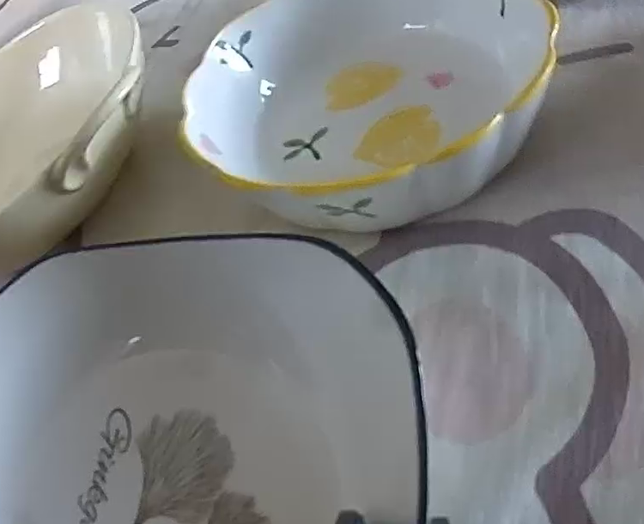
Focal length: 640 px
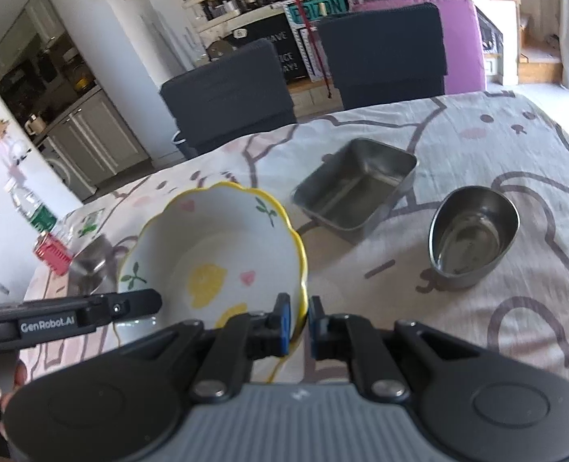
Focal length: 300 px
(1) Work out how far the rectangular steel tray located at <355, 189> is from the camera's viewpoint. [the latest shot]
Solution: Around 402 mm.
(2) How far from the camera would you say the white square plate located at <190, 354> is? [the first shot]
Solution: The depth is 203 mm.
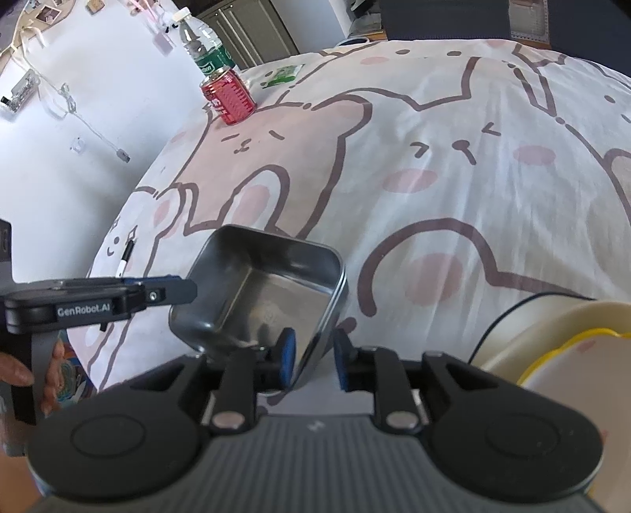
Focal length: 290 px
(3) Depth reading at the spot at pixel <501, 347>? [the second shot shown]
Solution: The spot at pixel <501, 347> sits about 212 mm away.
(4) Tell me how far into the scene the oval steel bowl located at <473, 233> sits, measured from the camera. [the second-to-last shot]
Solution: It's roughly 291 mm from the lens.
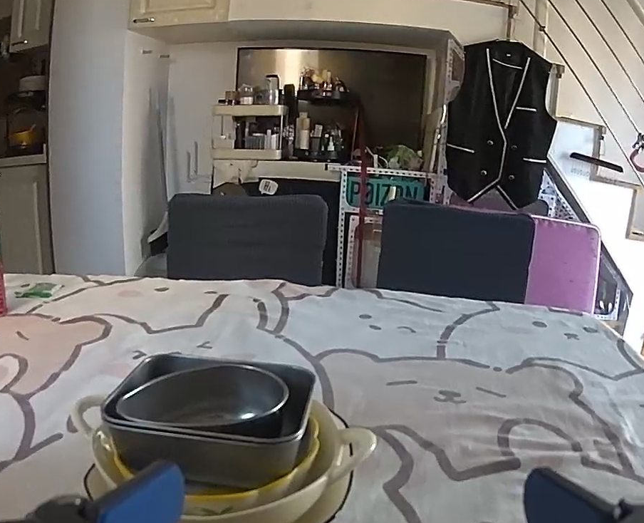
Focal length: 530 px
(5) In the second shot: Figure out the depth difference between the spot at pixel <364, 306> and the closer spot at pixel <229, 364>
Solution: 229 mm.
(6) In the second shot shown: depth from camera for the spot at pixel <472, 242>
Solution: It's roughly 288 mm from the lens.
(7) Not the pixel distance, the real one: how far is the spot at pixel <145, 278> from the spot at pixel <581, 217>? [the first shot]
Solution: ~155 mm
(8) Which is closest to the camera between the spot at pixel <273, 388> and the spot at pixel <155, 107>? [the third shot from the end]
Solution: The spot at pixel <273, 388>, it seems.
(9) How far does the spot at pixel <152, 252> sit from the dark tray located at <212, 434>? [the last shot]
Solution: Around 2635 mm.
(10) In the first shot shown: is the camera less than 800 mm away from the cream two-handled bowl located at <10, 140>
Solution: Yes.
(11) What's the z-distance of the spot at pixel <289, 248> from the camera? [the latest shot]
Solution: Somewhere near 1341 mm.
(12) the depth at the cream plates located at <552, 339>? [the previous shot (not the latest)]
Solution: Estimated at 122 mm.
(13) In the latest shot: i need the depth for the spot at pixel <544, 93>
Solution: Close to 2141 mm.
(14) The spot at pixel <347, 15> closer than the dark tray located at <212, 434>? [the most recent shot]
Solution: No.
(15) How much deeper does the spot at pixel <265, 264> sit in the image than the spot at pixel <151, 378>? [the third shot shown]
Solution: Roughly 195 mm.
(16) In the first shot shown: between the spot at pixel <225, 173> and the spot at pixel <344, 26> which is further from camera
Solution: That's the spot at pixel <344, 26>.
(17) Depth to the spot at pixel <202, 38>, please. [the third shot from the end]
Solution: The camera is 1791 mm from the spot at pixel <202, 38>.
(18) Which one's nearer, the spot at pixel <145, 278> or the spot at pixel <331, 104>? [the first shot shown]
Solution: Going with the spot at pixel <145, 278>.
